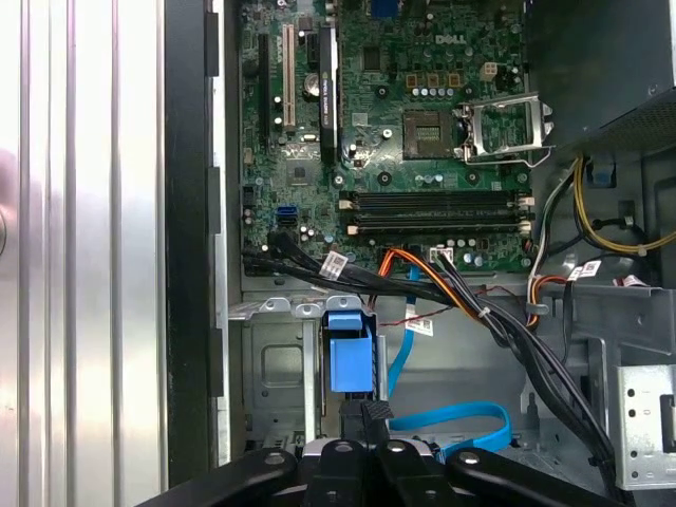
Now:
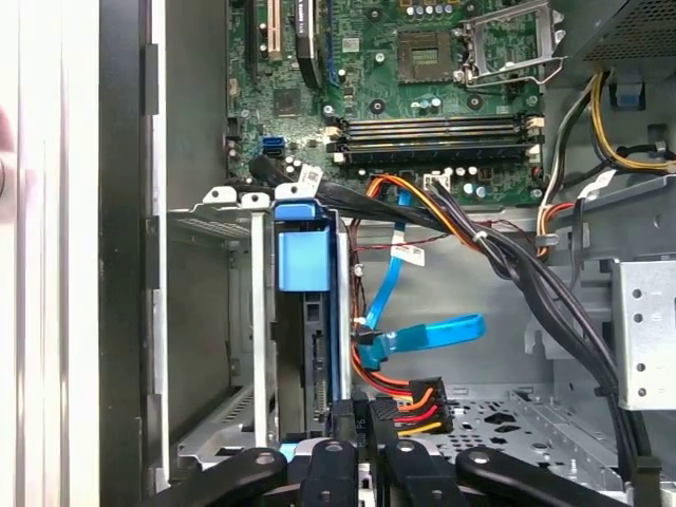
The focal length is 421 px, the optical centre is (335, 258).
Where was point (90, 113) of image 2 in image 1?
[98, 171]
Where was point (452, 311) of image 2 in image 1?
[450, 365]
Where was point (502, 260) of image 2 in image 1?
[503, 334]
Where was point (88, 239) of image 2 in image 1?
[96, 297]
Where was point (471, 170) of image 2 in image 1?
[470, 242]
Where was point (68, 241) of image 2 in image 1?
[75, 299]
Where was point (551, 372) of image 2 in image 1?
[537, 420]
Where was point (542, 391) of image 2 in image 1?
[529, 437]
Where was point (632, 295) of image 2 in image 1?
[627, 394]
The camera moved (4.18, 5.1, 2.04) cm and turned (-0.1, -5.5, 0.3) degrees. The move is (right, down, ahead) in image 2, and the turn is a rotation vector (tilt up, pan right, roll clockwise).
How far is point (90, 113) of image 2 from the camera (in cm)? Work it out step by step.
Match in image 1: (98, 171)
Lens distortion: small
With the camera's turn undone = (98, 171) rotated by (0.1, 5.5, -0.3) degrees = (148, 175)
Disparity in y = 175 - 113 = 62 px
Pixels from centre = 175 - 258 = -83 px
Depth = (focal length * move down - pixels from centre * move ahead) / disparity = (421 * 5.1 - (-83) * 2.04) / 62 = (2147.1 - (-169.32)) / 62 = 2316.42 / 62 = 37.4 cm
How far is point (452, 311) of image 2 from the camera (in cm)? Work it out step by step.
Match in image 1: (450, 365)
Lens distortion: small
With the camera's turn undone = (450, 365) rotated by (0.1, 5.5, -0.3) degrees = (495, 367)
Disparity in y = 367 - 311 = 56 px
Pixels from centre = 367 - 258 = 109 px
Depth = (focal length * move down - pixels from centre * move ahead) / disparity = (421 * 5.1 - 109 * 2.04) / 56 = (2147.1 - 222.36) / 56 = 1924.74 / 56 = 34.4 cm
